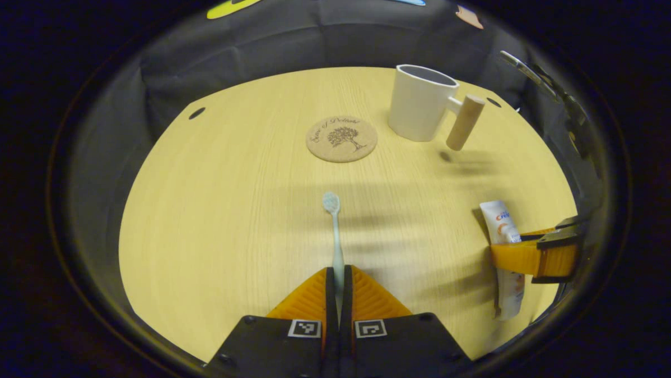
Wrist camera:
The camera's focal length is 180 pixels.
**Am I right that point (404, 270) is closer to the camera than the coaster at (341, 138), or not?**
yes

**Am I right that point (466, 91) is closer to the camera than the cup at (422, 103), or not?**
no

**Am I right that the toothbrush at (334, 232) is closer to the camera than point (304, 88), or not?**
yes

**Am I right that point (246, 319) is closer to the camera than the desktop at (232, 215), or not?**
yes

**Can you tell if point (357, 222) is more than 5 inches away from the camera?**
yes

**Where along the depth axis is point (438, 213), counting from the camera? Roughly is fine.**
0.18 metres

